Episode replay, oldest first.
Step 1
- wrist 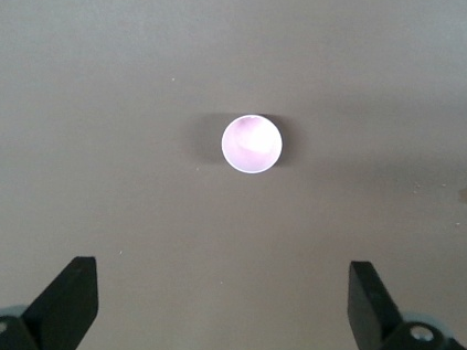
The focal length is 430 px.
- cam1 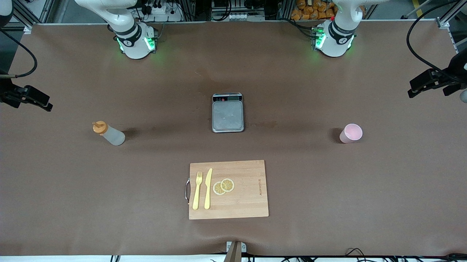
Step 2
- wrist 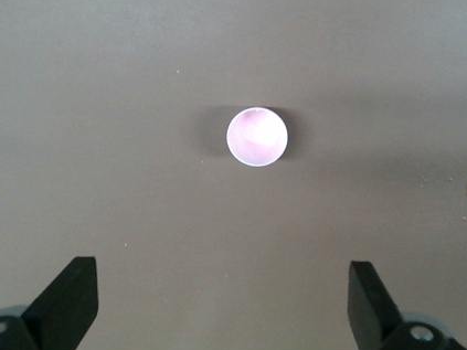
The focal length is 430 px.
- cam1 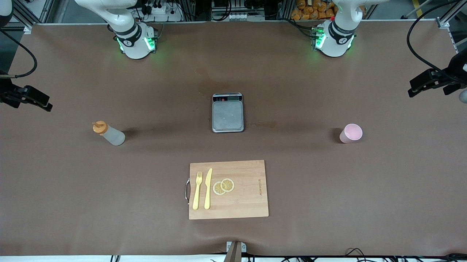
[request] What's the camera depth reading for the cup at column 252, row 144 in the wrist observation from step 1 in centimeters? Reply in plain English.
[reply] Its depth is about 63.2 centimetres.
